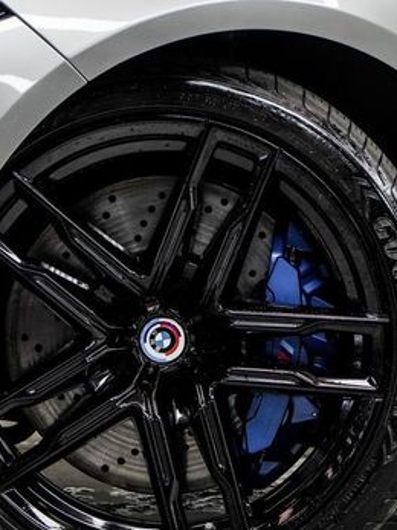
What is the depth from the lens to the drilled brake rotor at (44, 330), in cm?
373.5
